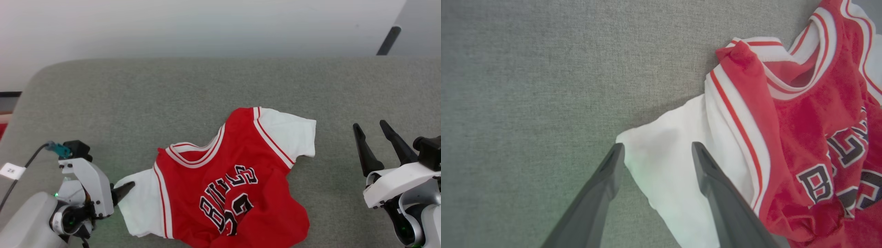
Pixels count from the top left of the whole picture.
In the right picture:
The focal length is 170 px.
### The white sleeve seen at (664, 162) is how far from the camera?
Around 12.9 centimeters.

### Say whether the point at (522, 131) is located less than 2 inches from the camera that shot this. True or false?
false

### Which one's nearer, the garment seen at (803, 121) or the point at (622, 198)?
It's the point at (622, 198).

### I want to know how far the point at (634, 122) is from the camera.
I'd say 13.3 centimeters.

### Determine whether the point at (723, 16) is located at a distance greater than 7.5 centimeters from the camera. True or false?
true

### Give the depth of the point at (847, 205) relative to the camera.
I'd say 15.6 centimeters.

